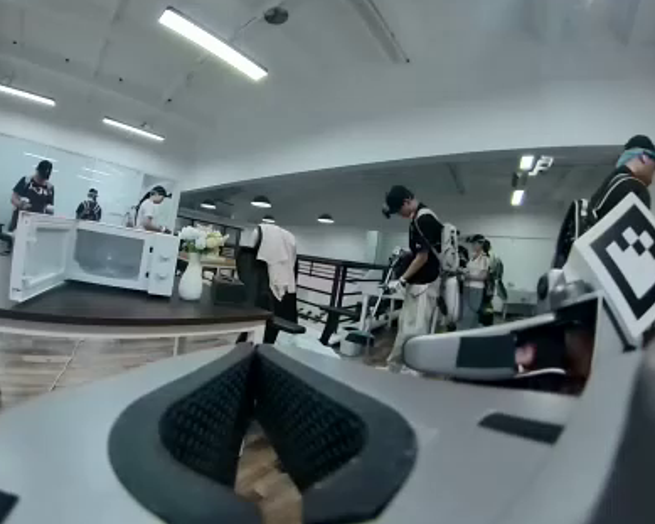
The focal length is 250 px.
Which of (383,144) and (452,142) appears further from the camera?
(383,144)

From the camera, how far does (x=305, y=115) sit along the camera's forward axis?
3.470 meters

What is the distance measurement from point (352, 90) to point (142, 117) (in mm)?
4614

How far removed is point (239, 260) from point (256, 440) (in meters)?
0.992

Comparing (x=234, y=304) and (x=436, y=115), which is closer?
(x=234, y=304)

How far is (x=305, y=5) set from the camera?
6.444 ft

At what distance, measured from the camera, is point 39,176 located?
1.569m

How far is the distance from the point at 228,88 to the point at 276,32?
174.6cm

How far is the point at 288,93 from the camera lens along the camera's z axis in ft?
11.814

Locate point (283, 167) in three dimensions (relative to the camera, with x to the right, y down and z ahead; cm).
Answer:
(-64.1, -146.7, 374.0)

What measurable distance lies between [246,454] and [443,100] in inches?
138.16

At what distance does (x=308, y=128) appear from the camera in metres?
3.455

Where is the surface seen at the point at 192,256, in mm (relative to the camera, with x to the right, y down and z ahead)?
(-559, -9, 968)

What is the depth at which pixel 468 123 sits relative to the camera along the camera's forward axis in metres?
2.422

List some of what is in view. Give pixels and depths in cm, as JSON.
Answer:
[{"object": "microwave", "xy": [100, 258], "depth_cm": 74.1}]

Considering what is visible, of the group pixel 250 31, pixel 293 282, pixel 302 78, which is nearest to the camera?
pixel 293 282

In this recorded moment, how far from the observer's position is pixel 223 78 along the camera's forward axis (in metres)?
3.336

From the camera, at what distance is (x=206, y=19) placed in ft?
6.766
